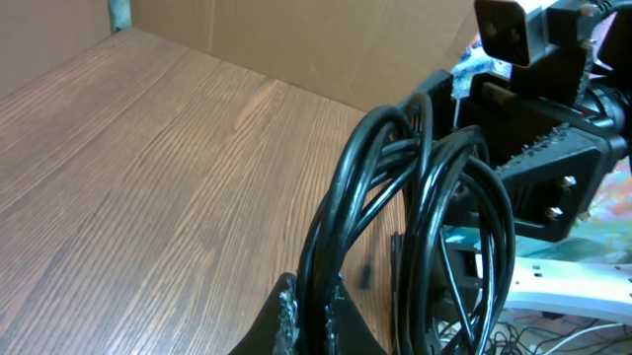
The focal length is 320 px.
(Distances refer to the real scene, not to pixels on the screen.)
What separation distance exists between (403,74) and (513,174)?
715 millimetres

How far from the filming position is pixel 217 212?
0.541 m

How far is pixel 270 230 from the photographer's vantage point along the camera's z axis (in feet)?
1.805

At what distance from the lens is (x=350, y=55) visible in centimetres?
80.3

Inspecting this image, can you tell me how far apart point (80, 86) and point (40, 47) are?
88mm

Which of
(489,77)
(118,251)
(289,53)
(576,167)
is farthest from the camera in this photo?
(289,53)

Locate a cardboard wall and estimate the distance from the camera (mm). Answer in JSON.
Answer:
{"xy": [296, 39], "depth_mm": 796}

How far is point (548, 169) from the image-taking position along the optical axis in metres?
0.158

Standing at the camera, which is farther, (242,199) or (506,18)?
(242,199)

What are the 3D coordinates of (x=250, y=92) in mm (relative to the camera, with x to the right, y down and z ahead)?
(-166, -213, 798)

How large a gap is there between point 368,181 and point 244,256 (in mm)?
448

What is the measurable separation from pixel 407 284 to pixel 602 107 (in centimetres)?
19.2

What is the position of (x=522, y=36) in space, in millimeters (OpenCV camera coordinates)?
(116, -79, 178)

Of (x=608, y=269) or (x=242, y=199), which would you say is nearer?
(x=608, y=269)

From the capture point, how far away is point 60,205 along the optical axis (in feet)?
1.531

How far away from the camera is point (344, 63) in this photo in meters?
0.819

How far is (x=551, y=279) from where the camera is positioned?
14.57 inches

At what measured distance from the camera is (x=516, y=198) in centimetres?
18.2
